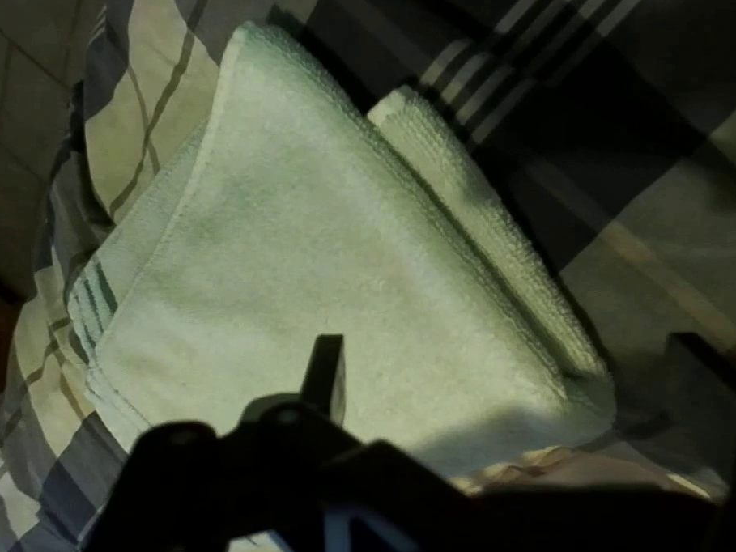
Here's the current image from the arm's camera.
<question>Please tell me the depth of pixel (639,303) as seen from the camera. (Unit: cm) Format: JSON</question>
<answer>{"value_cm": 25.7}</answer>
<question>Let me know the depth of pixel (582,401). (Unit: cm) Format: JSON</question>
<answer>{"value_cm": 25.3}</answer>
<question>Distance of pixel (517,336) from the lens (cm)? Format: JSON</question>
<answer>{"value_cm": 25.3}</answer>
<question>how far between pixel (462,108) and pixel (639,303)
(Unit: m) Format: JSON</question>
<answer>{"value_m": 0.116}</answer>
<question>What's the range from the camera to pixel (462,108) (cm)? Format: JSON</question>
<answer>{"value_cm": 26.0}</answer>
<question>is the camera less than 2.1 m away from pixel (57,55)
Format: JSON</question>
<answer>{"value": true}</answer>
